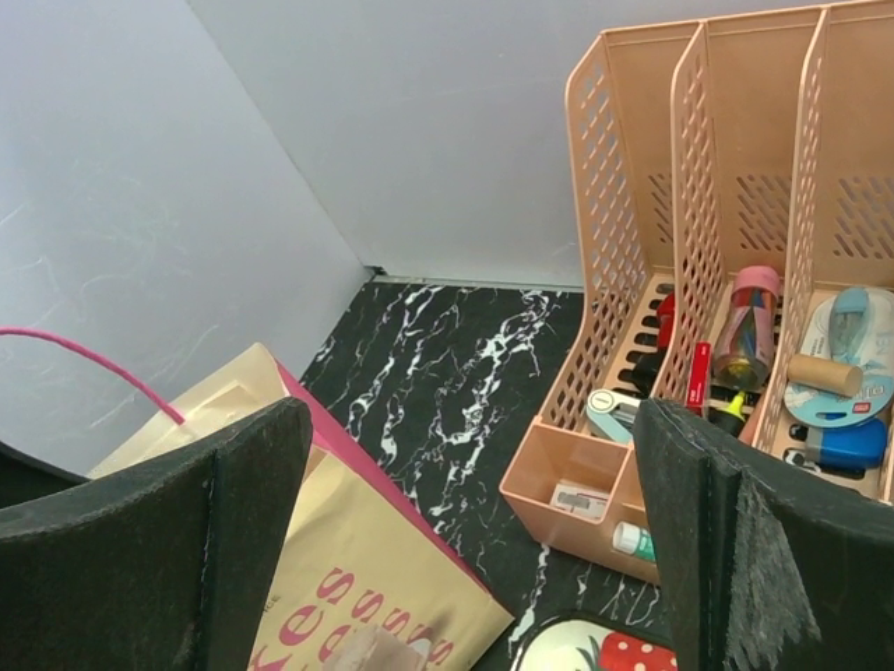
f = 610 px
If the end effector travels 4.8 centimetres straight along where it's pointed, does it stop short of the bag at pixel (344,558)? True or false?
False

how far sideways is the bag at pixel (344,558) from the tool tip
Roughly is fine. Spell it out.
Left by seven centimetres

